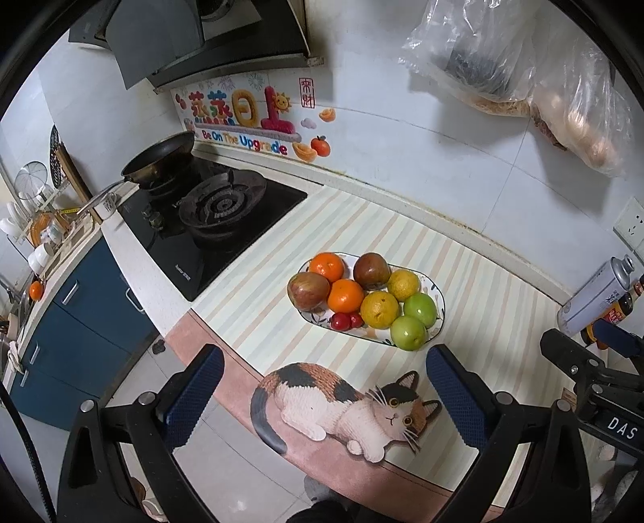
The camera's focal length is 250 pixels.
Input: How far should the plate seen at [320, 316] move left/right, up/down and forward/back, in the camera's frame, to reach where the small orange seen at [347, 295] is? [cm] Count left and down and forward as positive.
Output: (-4.2, -4.0, -3.2)
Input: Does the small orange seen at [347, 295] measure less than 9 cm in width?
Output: yes
